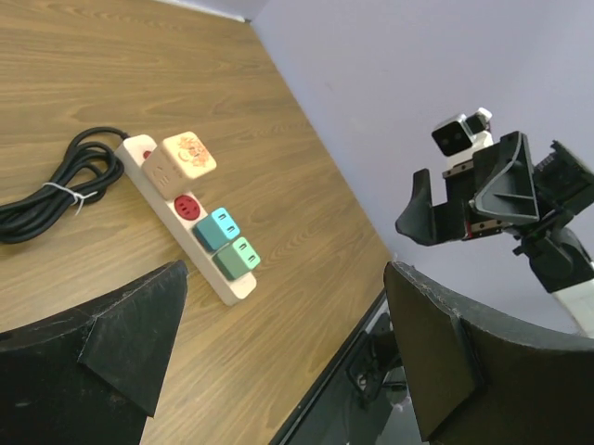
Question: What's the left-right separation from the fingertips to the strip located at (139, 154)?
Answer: 19.3 centimetres left

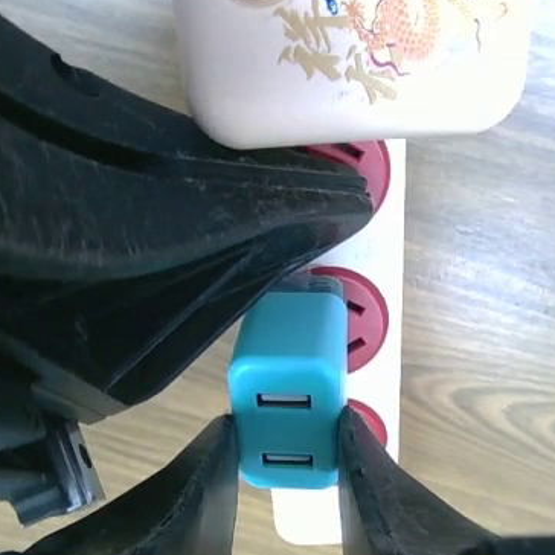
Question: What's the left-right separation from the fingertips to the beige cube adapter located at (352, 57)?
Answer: 1.2 centimetres right

